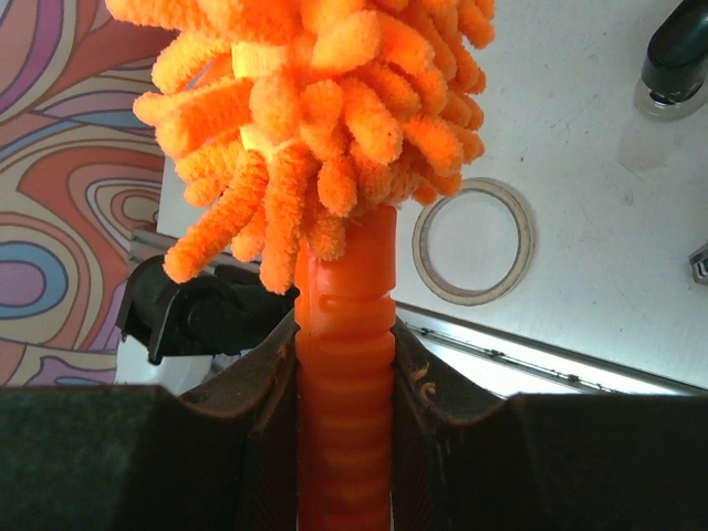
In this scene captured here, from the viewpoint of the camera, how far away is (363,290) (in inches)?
4.02

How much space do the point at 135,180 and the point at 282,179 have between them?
630 millimetres

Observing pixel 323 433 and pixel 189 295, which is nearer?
pixel 323 433

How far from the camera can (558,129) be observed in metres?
0.297

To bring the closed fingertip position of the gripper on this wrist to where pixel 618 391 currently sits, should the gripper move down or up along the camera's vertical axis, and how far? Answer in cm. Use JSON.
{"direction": "down", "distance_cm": 5.8}

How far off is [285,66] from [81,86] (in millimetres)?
607

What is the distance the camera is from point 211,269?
1.673ft

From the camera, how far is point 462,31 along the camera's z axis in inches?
4.13

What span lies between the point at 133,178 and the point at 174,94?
0.605m

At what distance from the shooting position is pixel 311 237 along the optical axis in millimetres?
92

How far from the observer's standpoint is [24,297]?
0.544 meters

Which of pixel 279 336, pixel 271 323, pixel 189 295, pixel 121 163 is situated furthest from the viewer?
pixel 121 163

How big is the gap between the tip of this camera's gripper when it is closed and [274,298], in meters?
0.280

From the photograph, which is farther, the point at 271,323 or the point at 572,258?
the point at 271,323

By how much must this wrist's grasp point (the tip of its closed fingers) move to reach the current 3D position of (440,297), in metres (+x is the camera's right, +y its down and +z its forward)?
(0.070, 0.003, 0.190)

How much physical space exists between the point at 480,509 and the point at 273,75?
0.075 meters

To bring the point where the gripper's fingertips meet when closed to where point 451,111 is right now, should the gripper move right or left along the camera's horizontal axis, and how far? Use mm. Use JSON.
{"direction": "right", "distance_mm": 24}

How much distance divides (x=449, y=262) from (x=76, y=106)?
1.699 feet

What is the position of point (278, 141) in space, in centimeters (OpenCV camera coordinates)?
(-1.4, -2.4, 8.2)

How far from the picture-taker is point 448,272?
1.123 ft

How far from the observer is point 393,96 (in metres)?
0.083

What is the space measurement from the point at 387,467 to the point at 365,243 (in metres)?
0.054

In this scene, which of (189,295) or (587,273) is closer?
(587,273)

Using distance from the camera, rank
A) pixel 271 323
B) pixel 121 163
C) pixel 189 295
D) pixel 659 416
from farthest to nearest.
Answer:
pixel 121 163 → pixel 271 323 → pixel 189 295 → pixel 659 416

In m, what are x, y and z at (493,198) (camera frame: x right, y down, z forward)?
(0.104, -0.053, 0.321)

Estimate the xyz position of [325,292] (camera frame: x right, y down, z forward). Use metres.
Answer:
(-0.006, 0.005, 0.101)

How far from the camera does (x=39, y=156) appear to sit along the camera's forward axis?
1.741 feet
